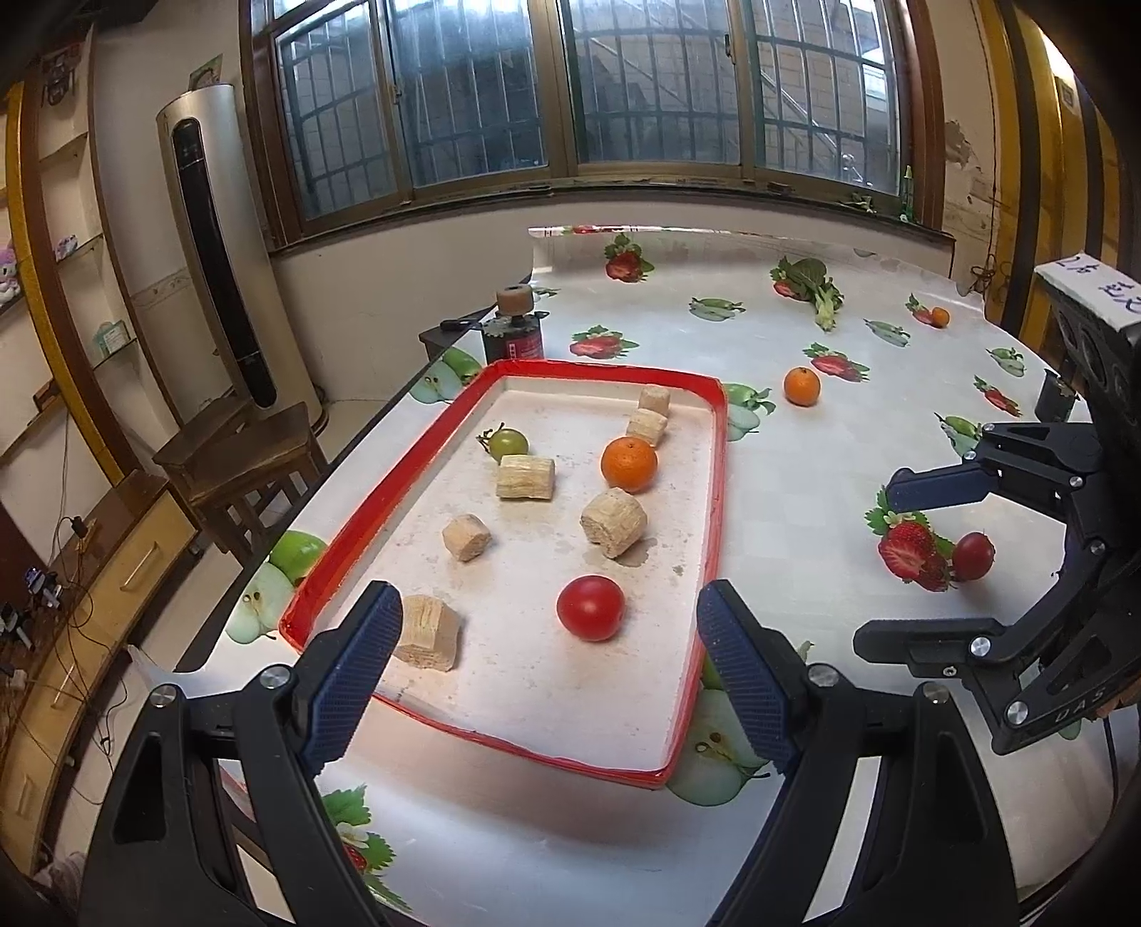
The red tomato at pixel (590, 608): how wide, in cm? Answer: Somewhere near 3.3 centimetres.
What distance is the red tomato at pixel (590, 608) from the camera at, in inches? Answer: Approximately 7.6 inches.
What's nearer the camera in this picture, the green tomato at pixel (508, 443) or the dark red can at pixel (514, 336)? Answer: The green tomato is nearer.
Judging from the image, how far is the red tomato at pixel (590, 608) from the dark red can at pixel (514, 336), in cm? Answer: roughly 27.5 centimetres
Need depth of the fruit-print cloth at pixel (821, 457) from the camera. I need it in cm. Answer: Approximately 29.2 centimetres.
